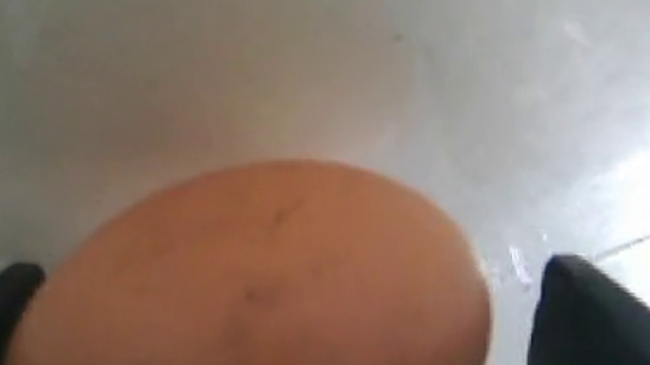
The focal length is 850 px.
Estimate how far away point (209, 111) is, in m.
0.103
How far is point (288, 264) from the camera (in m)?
0.093
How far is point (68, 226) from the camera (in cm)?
11.6
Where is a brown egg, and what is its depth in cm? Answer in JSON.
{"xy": [257, 350], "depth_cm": 8.8}
